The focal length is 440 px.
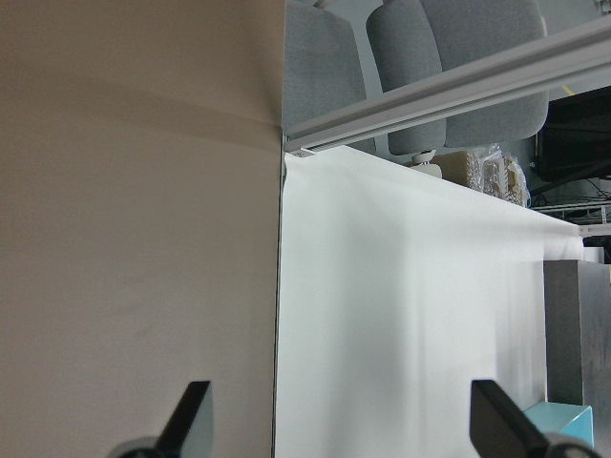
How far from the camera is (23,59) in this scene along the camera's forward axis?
1.137ft

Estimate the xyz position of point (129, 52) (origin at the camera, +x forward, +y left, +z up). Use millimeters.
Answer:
(408, 164, 162)

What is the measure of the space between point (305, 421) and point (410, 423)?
0.680 feet

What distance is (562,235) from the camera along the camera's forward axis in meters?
1.165

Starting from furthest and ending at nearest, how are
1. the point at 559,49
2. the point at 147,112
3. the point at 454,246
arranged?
the point at 454,246 > the point at 147,112 > the point at 559,49

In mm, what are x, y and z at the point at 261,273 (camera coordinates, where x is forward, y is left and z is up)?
(486, 50, -51)

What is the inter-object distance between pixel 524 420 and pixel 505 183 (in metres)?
2.138

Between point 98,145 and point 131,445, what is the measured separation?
33.2cm

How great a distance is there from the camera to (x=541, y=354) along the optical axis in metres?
0.986

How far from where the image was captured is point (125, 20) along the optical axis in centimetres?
40.9

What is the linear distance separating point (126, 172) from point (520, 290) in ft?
2.802

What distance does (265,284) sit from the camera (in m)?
0.489

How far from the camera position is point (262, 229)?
0.492 m

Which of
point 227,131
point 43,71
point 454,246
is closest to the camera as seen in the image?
point 43,71

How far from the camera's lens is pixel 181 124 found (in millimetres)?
437

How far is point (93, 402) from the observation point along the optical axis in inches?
14.30

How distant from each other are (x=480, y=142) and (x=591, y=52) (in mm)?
809

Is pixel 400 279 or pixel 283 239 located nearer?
pixel 283 239

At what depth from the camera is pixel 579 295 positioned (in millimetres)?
1013

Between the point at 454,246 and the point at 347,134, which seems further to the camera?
the point at 454,246

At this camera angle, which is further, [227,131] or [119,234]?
[227,131]

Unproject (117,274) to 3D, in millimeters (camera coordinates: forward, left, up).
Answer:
(383, 164, -41)
